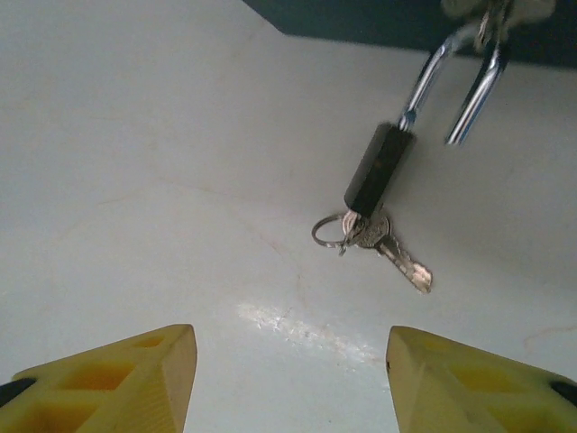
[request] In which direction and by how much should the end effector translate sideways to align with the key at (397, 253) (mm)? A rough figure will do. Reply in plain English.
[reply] Just about 41 millimeters to the right.
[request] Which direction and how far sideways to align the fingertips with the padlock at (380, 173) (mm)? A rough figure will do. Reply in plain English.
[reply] About 28 millimeters to the right, I think.
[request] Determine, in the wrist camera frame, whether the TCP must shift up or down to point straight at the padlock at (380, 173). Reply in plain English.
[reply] It's up.
